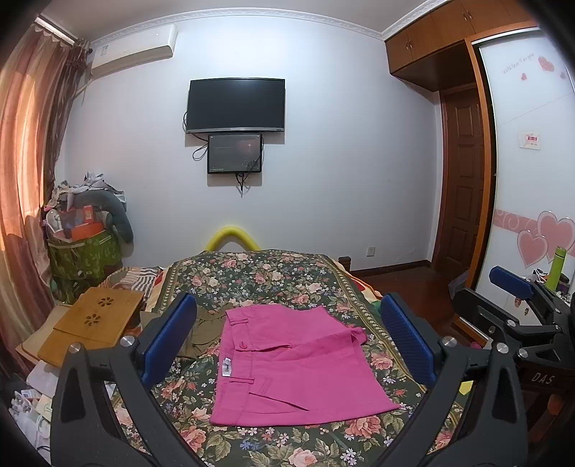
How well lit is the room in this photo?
The room is brightly and fairly evenly lit, so most things are easy to see.

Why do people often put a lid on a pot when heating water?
A lid traps heat and steam, so the water boils sooner.

Of the two, the crumpled olive garment seen at 204,330 and point 321,149, which is closest to the camera?
the crumpled olive garment seen at 204,330

i need the depth for the dark TV seen at 235,104
139.1 cm

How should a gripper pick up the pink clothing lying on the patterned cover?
Pinch a fold of the pink fabric gently and lift slowly, without catching the cover beneath it.

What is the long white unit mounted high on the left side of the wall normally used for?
Cooling

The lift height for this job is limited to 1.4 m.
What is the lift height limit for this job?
The lift height limit is 1.4 m.

